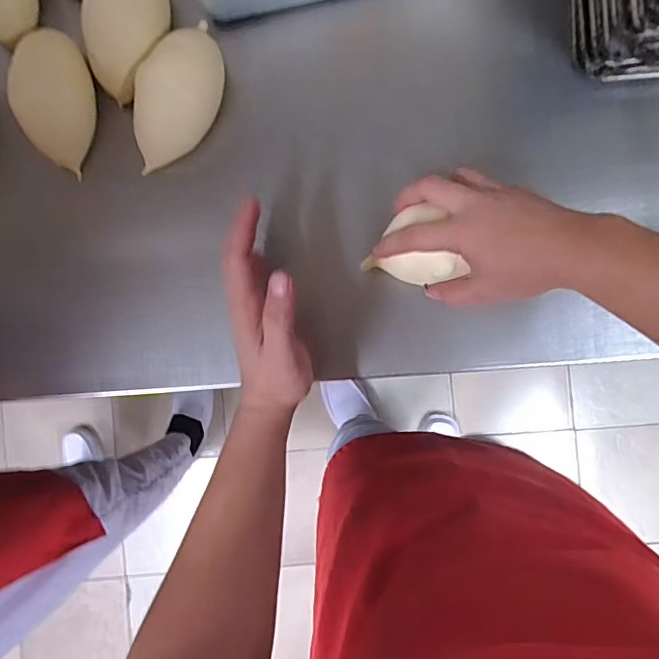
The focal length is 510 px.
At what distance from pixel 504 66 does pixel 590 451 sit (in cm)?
112.5

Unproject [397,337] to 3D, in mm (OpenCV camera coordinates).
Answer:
(67, 8, 502)

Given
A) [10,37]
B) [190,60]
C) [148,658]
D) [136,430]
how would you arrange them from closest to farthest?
1. [148,658]
2. [190,60]
3. [10,37]
4. [136,430]

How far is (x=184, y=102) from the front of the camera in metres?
0.455

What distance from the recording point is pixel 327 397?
1287mm

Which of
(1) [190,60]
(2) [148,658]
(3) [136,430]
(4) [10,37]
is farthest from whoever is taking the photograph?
(3) [136,430]

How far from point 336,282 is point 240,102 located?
205 mm

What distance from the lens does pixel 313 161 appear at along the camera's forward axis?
1.656 ft

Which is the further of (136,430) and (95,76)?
(136,430)

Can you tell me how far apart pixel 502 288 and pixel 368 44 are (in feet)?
0.980

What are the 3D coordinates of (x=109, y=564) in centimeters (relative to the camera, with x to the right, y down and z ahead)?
(-59.0, 63.1, 135.7)

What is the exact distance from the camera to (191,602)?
338mm

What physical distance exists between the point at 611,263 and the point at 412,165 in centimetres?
22.9

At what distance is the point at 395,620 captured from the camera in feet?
1.223

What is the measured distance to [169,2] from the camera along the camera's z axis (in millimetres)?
494

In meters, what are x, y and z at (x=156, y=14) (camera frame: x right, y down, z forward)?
(-0.166, -0.302, 0.488)

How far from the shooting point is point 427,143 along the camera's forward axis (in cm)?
50.4

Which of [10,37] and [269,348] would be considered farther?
[10,37]

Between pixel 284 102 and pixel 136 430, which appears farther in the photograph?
pixel 136 430

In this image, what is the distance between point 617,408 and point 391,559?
109.9 cm

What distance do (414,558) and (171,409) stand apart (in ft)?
3.330

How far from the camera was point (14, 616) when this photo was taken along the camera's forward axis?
61.1 centimetres

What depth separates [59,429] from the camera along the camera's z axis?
1.391m
